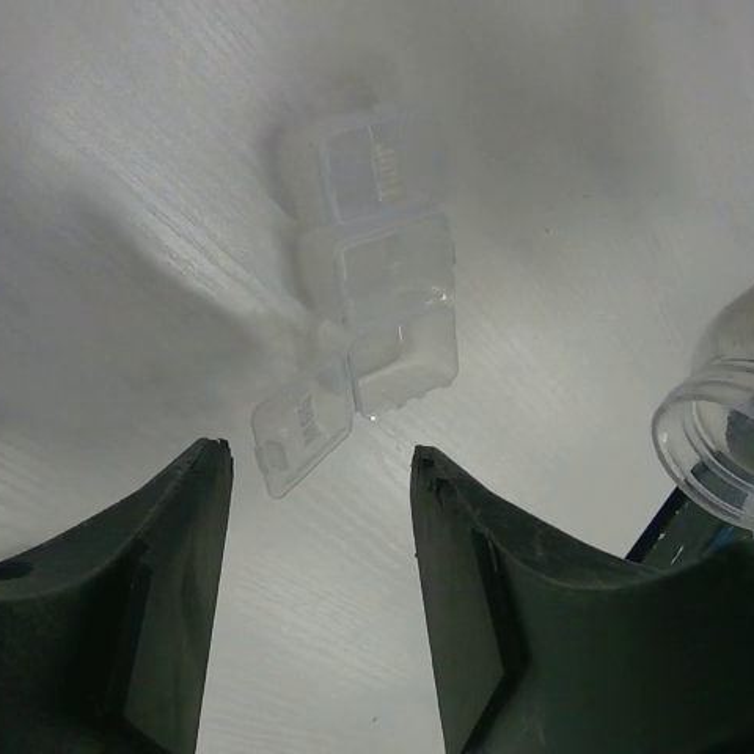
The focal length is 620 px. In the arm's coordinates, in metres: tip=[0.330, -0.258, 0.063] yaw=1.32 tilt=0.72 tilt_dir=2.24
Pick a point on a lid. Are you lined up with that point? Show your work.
Lid: at (305, 420)
Going straight down, the gripper lands at: (247, 395)
Gap right in the image ≈ 0.019 m
Gap up in the image ≈ -0.012 m
Image right, in the arm's axes = (cos(yaw), sin(yaw)) = (cos(1.32), sin(1.32)) = (0.248, 0.969)
Image up, in the arm's axes = (-sin(yaw), cos(yaw)) = (-0.969, 0.248)
Move = gap right · image right + gap up · image up = 0.019 · (0.248, 0.969) + (-0.012) · (-0.969, 0.248) = (0.016, 0.015) m
New position = tip + move = (0.330, -0.258) + (0.016, 0.015) = (0.346, -0.243) m
Distance to move = √(0.016² + 0.015²) = 0.022 m
Lined up (within 0.02 m)? 0.022 ≥ 0.02, so no
